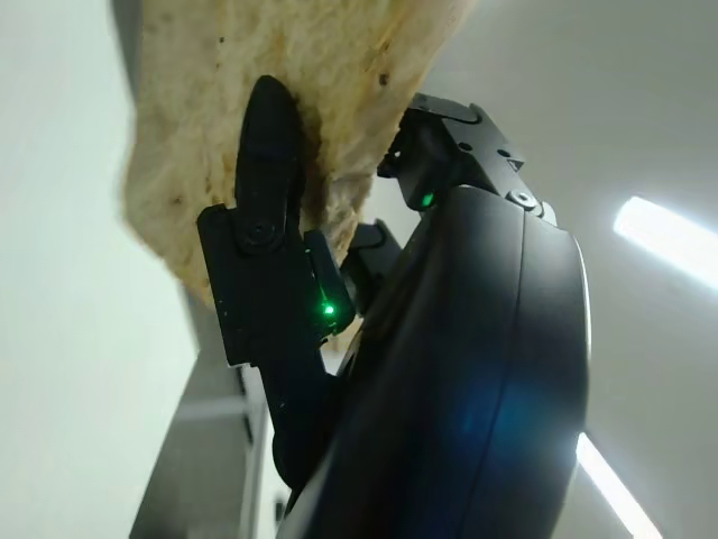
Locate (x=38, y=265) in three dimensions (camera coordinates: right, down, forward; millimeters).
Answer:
(-262, 0, 281)

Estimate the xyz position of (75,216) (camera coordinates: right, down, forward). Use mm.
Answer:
(-267, -48, 327)

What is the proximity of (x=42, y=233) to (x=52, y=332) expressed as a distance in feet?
0.290

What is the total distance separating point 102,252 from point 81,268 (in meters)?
0.042

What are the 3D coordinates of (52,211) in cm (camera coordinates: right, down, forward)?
(-26.4, -4.8, 29.6)

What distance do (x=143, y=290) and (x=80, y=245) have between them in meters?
0.139

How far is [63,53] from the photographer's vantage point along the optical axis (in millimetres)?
307

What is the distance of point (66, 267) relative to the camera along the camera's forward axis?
1.034 ft

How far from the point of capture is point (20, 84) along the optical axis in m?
0.255

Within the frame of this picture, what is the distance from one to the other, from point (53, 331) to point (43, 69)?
0.747 feet

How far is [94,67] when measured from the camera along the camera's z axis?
1.182ft

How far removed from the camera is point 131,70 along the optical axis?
44.9 centimetres

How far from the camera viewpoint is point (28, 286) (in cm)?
27.1

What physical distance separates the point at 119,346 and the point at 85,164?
0.684 ft

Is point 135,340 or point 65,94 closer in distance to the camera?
point 65,94

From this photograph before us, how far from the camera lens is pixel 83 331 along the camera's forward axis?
339 millimetres

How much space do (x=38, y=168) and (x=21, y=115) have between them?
4.3 centimetres

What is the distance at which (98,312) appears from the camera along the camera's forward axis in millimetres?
363

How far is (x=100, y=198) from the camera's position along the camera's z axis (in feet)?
1.208
